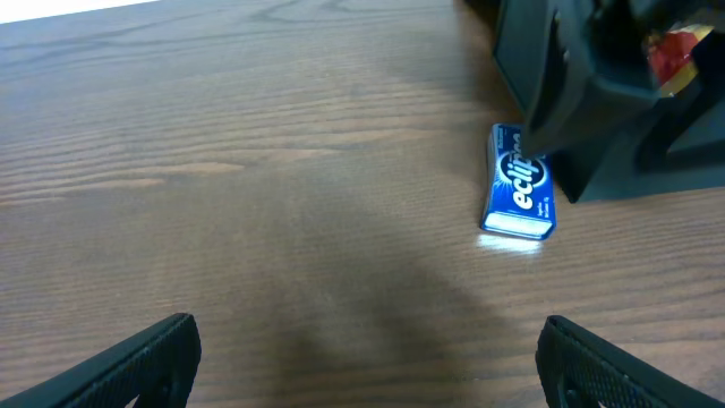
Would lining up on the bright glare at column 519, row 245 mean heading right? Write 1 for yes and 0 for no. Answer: 1
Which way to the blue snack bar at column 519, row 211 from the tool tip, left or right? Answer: right
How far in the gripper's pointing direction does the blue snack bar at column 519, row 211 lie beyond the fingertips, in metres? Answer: 0.119 metres
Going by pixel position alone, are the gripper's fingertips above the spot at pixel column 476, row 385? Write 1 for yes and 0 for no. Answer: 1
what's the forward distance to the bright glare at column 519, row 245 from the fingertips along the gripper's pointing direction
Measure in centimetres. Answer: 12.2 centimetres
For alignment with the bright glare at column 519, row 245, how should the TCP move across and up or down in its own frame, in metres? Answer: 0.096 metres to the right / 0.050 metres down
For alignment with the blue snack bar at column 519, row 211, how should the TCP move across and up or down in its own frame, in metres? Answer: 0.090 metres to the right / 0.025 metres down
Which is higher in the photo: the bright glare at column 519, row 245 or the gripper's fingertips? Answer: the bright glare at column 519, row 245
